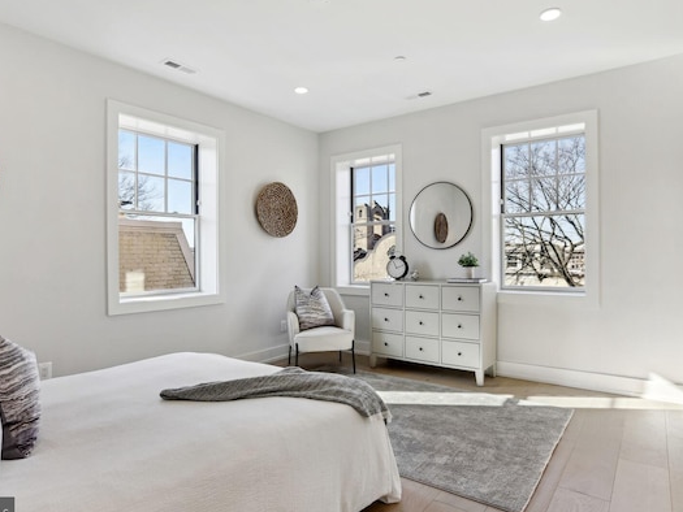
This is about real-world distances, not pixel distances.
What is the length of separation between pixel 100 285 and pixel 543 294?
3.72 m

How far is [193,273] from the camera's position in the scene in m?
4.40

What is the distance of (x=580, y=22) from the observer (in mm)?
2931

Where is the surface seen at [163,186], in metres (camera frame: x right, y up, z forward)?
(-1.63, 0.64, 4.10)

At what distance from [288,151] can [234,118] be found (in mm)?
808

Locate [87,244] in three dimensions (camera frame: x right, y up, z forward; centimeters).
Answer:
(-189, 8, 335)

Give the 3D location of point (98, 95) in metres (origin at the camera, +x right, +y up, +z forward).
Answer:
(-1.86, 1.23, 3.41)

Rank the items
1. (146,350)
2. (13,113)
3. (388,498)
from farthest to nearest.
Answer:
1. (146,350)
2. (13,113)
3. (388,498)

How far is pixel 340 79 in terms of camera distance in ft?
12.8

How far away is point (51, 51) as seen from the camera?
10.3 ft

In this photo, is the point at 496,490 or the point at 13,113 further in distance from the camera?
the point at 13,113

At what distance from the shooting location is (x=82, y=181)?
10.9 ft

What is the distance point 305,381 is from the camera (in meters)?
2.15

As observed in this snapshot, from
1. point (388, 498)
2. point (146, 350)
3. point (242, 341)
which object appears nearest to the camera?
point (388, 498)

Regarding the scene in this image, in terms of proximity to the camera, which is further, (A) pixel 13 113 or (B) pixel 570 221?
(B) pixel 570 221

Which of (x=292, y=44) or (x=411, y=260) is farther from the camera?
(x=411, y=260)

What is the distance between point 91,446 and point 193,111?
330 centimetres

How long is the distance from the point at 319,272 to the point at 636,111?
3.57 metres

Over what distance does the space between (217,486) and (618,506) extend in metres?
1.85

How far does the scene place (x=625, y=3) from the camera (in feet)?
8.90

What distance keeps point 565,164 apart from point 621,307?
1.34 metres

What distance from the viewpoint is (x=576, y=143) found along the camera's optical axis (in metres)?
4.03

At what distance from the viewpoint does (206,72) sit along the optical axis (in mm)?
3697
